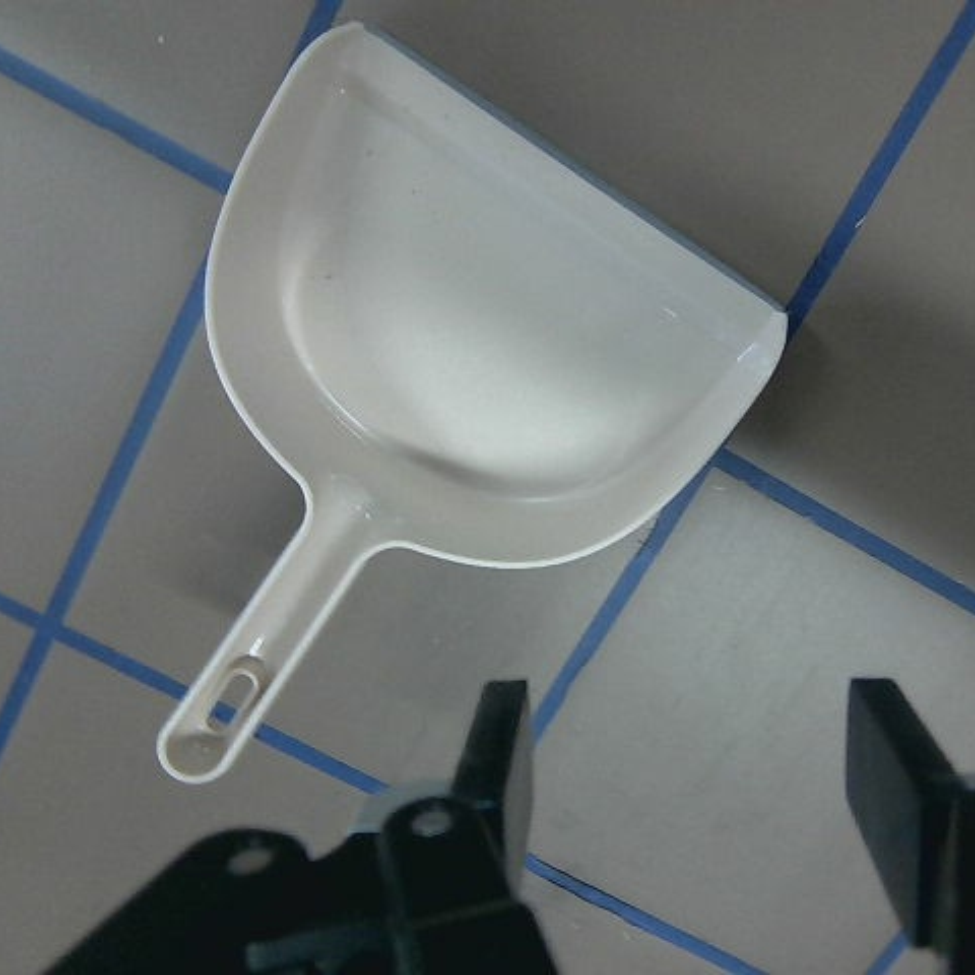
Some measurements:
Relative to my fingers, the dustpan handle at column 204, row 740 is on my left.
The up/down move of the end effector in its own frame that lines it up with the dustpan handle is 110 mm down.
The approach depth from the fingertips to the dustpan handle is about 203 mm.
